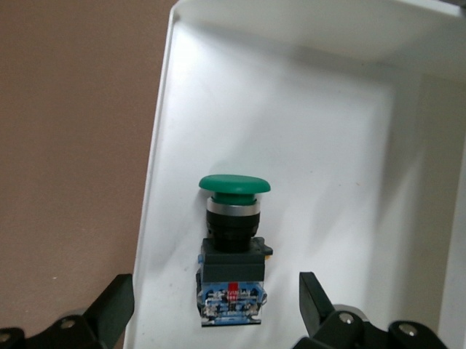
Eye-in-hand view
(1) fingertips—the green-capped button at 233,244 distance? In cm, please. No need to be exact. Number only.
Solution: 3
